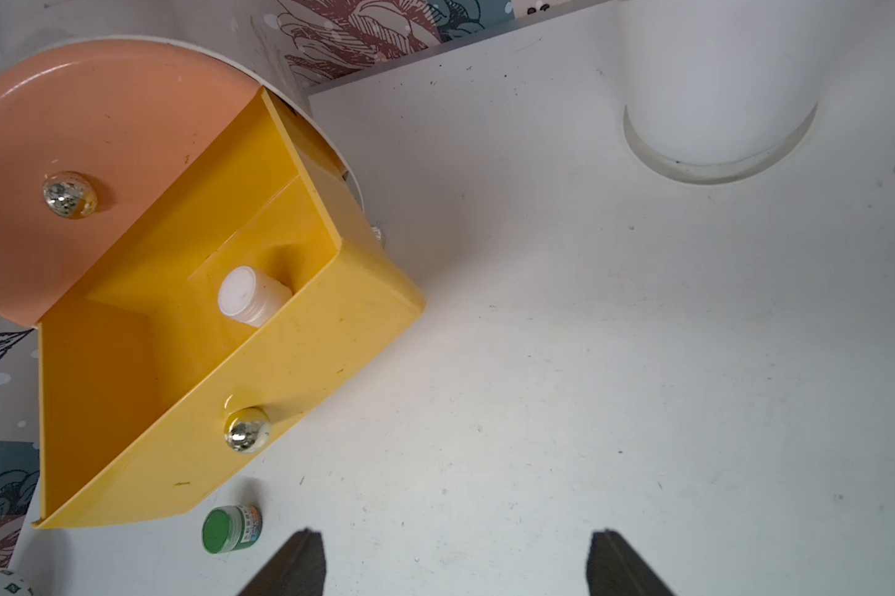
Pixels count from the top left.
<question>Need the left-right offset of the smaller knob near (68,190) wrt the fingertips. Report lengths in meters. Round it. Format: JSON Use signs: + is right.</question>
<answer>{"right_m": -0.20}</answer>
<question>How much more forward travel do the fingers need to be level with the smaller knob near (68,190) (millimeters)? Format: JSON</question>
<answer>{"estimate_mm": 158}</answer>
